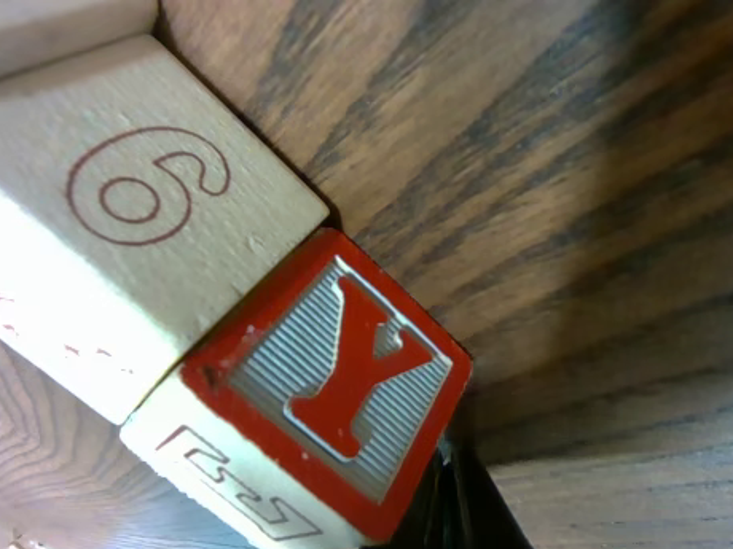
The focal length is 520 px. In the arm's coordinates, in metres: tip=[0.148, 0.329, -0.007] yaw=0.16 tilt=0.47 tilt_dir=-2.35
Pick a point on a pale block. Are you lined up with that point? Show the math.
Pale block: pixel (123, 209)
Going straight down, the gripper lands at: (450, 455)
Error right in the picture: about -0.028 m
Error up in the picture: about 0.060 m
Picture right, in the arm's axes = (cos(yaw), sin(yaw)) = (cos(0.16), sin(0.16)) = (0.987, 0.159)
Picture up, in the arm's axes = (-sin(yaw), cos(yaw)) = (-0.159, 0.987)
Move = error right * picture right + error up * picture up = -0.028 * (0.987, 0.159) + 0.060 * (-0.159, 0.987) = (-0.037, 0.055) m
Target = tip + move = (0.148, 0.329) + (-0.037, 0.055) = (0.111, 0.384) m
Length of the move = sqrt((-0.037)^2 + 0.055^2) = 0.066 m
Lined up (within 0.02 m)? 0.066 >= 0.02, so no
